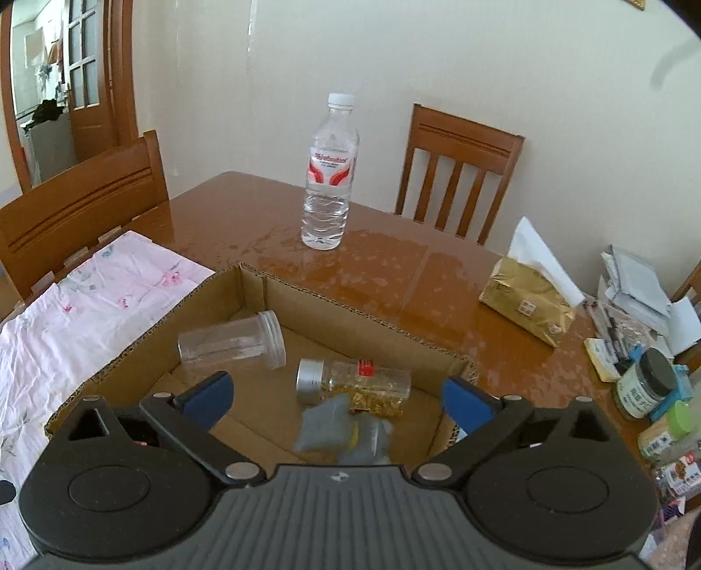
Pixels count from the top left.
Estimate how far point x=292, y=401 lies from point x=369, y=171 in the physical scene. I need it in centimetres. approx 108.8 centimetres
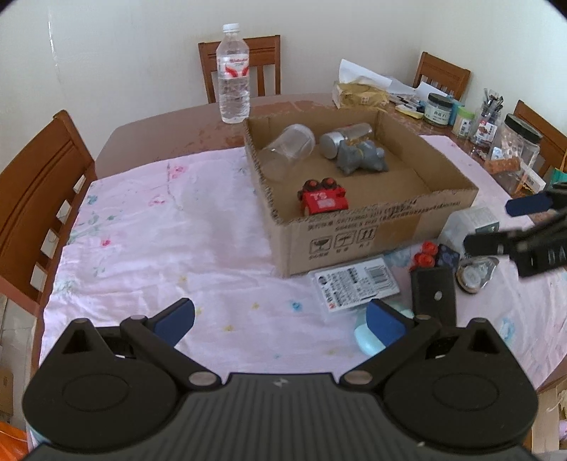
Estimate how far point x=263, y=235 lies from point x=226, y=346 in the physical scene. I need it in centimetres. approx 13.2 centimetres
